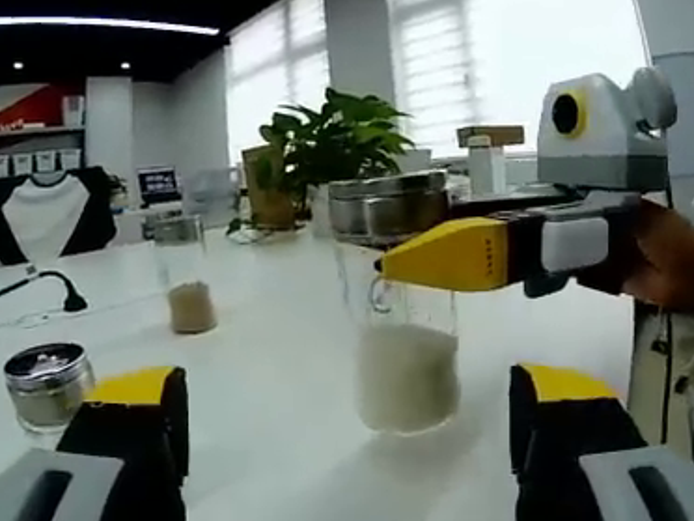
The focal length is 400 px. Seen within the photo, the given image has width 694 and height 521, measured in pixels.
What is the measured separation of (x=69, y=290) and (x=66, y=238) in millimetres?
690

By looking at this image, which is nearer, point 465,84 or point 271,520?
point 271,520

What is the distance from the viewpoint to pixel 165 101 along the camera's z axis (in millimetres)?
4912

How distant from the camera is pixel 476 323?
371 mm

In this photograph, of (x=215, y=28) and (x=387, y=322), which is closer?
(x=387, y=322)

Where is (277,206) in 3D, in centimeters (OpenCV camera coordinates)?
(-19.9, -15.2, 109.9)

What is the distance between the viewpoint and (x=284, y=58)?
130.68 inches

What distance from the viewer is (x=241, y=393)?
0.282 metres

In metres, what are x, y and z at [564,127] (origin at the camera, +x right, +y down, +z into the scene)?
(0.124, -0.071, 0.188)

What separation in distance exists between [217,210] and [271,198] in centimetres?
156.7

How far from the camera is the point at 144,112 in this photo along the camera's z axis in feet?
15.464

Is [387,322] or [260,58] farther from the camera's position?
[260,58]

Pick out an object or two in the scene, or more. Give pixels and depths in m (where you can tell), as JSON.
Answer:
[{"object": "potted plant", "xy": [331, 150], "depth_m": 0.907}, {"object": "white table", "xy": [284, 503], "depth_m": 0.171}, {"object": "glass seasoning bottle", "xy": [407, 348]}]

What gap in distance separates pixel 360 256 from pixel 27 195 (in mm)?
1282

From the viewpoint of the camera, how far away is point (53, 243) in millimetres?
941

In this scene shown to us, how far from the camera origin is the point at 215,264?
2.440 feet

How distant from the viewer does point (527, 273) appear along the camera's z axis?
0.474 ft

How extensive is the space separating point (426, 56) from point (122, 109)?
4.174 m
